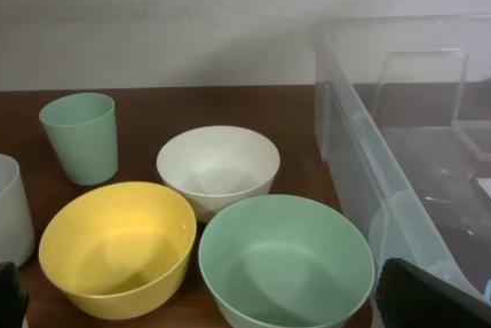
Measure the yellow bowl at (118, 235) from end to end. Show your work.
True size ≈ 10.5 cm
Edge pixels: (70, 299), (176, 192)
Apparent size = √((176 − 70)² + (299 − 192)²) = 151 px
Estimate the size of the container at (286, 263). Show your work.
True size ≈ 11.8 cm
Edge pixels: (225, 208), (342, 325)
Apparent size = √((342 − 225)² + (325 − 208)²) = 165 px
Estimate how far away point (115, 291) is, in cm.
28.5
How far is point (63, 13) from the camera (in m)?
0.584
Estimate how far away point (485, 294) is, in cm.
27.2
